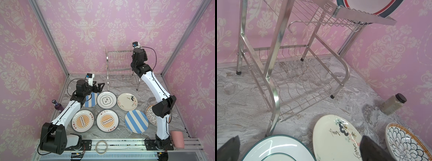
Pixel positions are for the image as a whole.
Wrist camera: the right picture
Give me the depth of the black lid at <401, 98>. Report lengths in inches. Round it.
Roughly 25 inches
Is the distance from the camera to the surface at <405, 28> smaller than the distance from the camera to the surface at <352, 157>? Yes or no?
No
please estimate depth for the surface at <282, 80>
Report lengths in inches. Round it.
Roughly 19 inches
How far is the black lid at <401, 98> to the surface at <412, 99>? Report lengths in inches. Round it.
Roughly 6 inches
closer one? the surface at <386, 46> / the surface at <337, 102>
The surface at <337, 102>
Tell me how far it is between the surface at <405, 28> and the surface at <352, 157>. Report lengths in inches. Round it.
Roughly 25 inches
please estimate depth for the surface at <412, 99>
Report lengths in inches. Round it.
Roughly 29 inches
